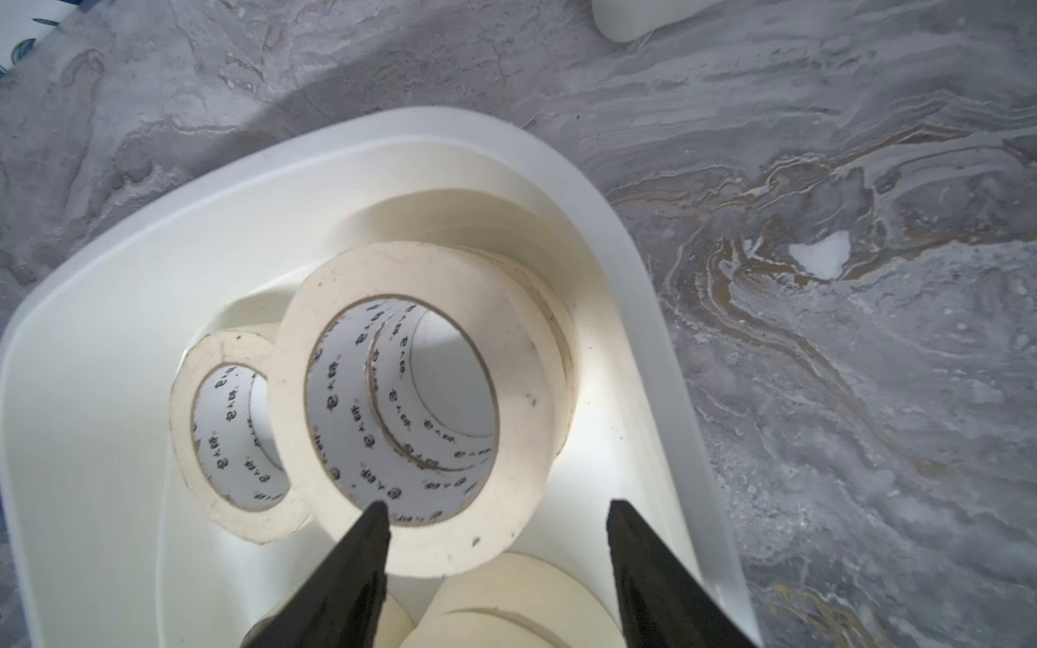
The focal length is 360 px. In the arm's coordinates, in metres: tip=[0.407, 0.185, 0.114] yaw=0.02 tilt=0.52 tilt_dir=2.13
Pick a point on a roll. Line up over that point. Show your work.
Roll: at (221, 435)
Where the gripper would land: (524, 483)
Gap right in the picture ≈ -0.212 m
Gap up in the picture ≈ -0.025 m, after correcting for the viewing angle (in raw pixels, the point is above the landing spot)
Picture right, in the arm's axes = (cos(yaw), sin(yaw)) = (cos(0.02), sin(0.02)) = (1.000, 0.020)
Picture up, in the arm's axes = (-sin(yaw), cos(yaw)) = (-0.020, 1.000)
Move = gap right × picture right + gap up × picture up = -0.212 × (1.000, 0.020) + (-0.025) × (-0.020, 1.000) = (-0.211, -0.029) m
New position = tip + move = (0.407, 0.185) + (-0.211, -0.029) = (0.196, 0.156) m
Length of the move = √((-0.211)² + (-0.029)²) = 0.213 m
Lined up to begin with (within 0.02 m)? 0.213 ≥ 0.02, so no
